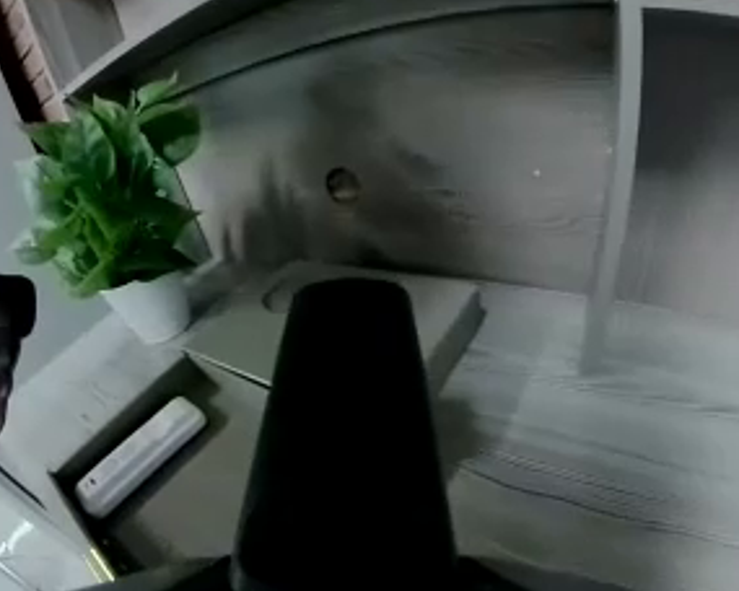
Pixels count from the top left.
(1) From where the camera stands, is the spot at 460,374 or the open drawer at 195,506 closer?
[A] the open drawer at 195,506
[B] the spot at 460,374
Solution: A
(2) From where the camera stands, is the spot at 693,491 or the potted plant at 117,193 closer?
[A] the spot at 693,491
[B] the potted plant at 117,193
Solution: A
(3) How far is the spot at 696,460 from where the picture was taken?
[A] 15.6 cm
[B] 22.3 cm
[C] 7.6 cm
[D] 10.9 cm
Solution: B
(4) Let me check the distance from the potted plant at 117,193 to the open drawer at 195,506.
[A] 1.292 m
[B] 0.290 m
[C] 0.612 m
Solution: B
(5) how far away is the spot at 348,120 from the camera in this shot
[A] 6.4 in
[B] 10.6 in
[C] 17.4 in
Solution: C
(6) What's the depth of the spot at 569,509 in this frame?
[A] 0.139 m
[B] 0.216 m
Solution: B
